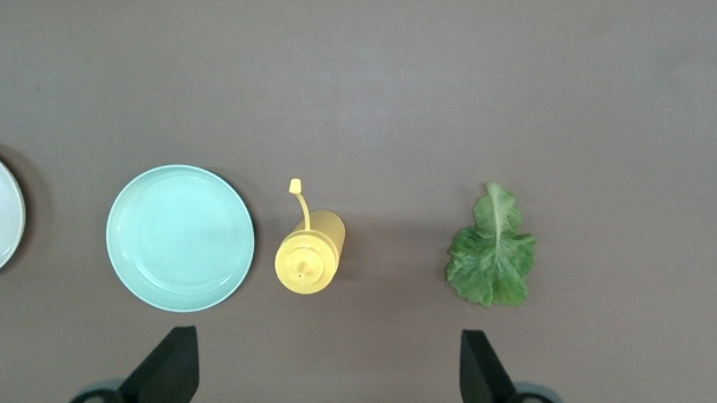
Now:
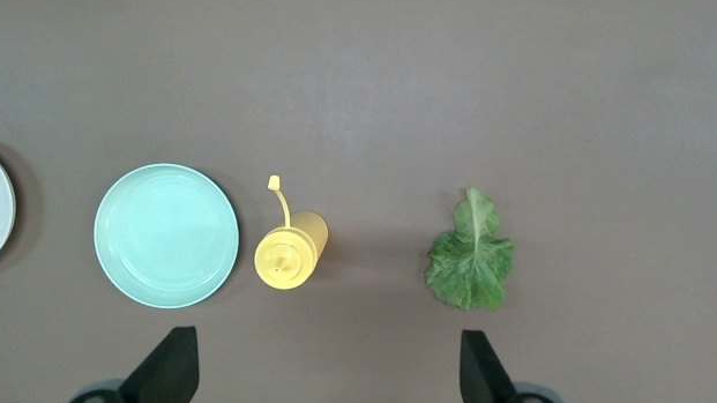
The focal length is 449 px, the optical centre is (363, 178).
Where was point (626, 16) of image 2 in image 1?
[651, 0]
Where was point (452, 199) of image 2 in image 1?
[471, 194]
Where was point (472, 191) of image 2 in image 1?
[493, 186]
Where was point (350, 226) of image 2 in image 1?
[368, 224]
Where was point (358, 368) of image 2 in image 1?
[379, 368]
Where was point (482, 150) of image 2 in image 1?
[502, 143]
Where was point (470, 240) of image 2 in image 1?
[491, 236]
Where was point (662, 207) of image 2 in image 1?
[688, 197]
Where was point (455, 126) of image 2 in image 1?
[474, 119]
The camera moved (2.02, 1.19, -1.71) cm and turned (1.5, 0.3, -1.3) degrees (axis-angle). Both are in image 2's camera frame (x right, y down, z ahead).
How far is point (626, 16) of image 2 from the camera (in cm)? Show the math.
Match in image 1: (651, 0)
Lens distortion: small
Without the rotation = (651, 0) rotated by (-1.5, -0.3, 1.3) degrees = (649, 20)
Disparity in x = 649 - 626 = 23 px
Pixels from centre = 649 - 363 = 286 px
Depth = (focal length * move right - pixels from centre * move ahead) / disparity = (449 * 2.02 - 286 * (-1.71)) / 23 = (906.98 - (-489.06)) / 23 = 1396.04 / 23 = 60.7 cm
